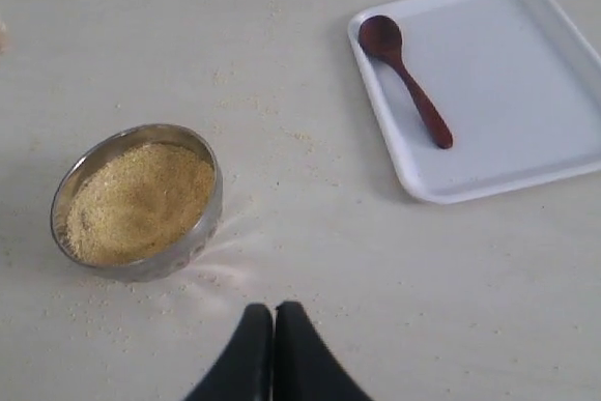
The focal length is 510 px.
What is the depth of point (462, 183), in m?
0.419
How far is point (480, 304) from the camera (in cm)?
36.2
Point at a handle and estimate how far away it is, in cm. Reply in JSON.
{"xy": [434, 121], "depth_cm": 45.0}
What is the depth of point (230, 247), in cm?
43.3
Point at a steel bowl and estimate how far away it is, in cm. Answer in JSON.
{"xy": [176, 256], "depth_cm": 37.1}
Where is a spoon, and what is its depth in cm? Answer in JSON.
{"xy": [380, 40], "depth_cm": 52.3}
